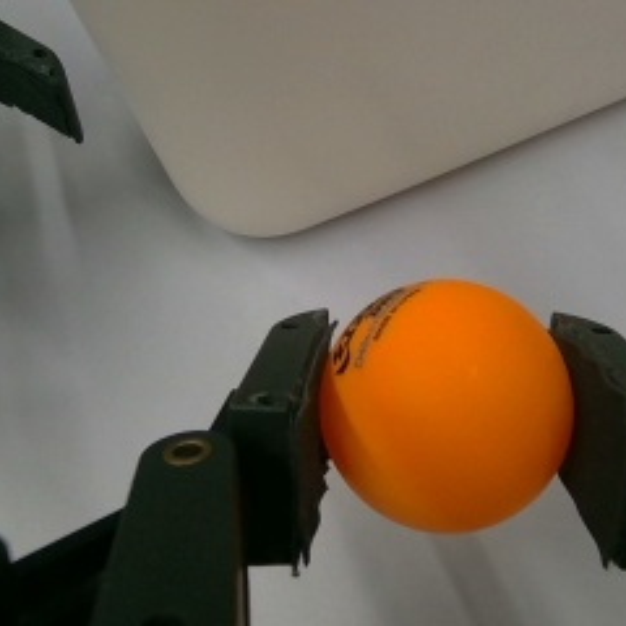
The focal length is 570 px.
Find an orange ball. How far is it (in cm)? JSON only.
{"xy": [447, 408], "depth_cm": 7.5}
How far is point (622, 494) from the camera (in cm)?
7.2
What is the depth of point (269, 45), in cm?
13.6
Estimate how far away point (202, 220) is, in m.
0.208
